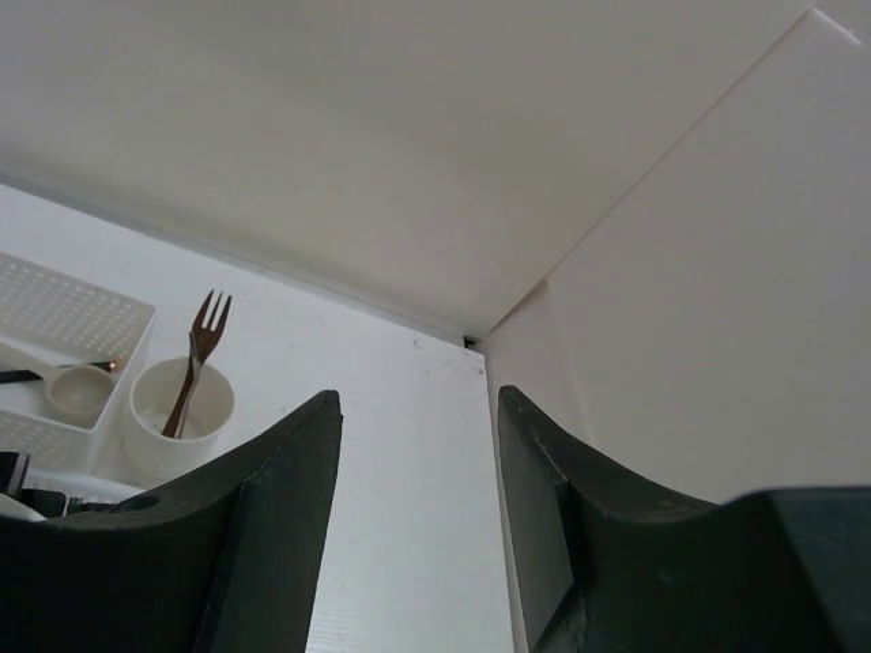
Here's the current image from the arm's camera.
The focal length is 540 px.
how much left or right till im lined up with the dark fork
left: 18.0 cm
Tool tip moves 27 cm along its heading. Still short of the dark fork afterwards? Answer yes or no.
no
